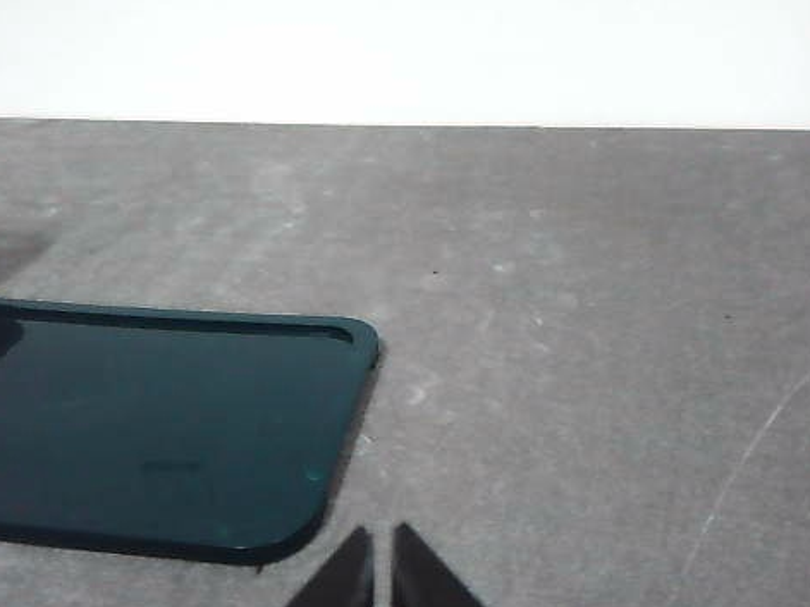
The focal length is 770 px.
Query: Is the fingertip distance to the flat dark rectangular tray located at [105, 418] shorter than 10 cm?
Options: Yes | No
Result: No
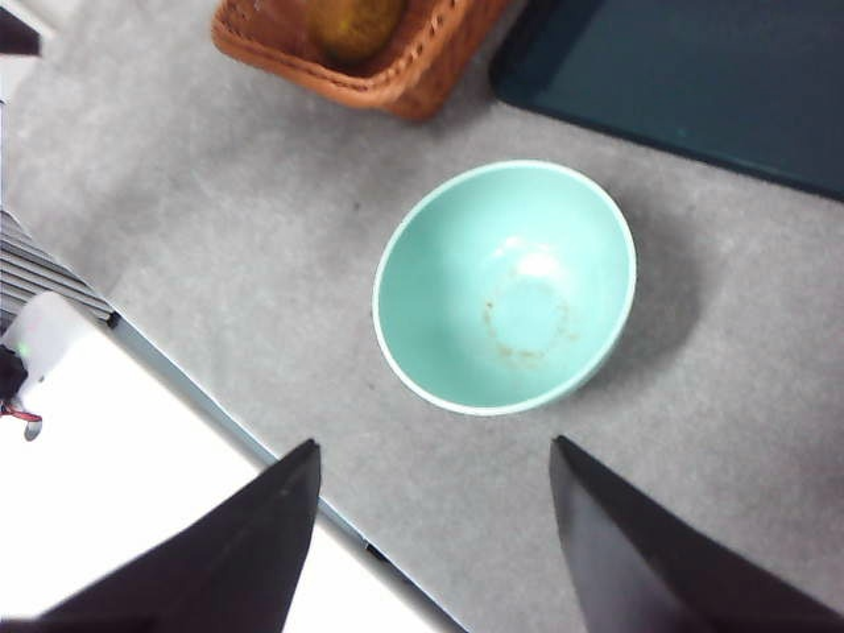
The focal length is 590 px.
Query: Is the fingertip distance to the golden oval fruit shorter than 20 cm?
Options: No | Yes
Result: No
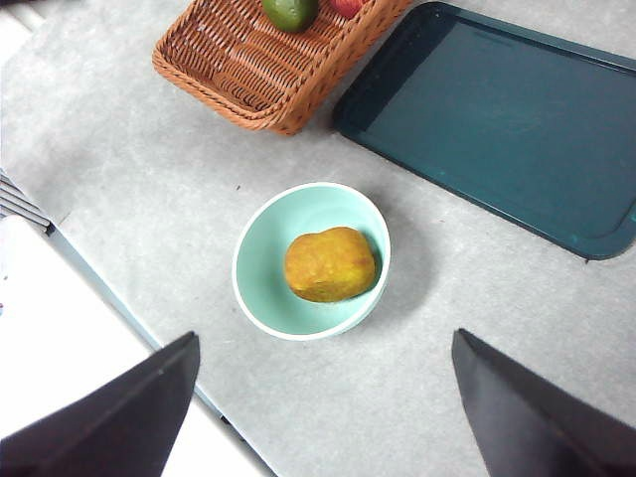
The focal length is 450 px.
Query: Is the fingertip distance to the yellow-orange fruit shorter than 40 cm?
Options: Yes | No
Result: Yes
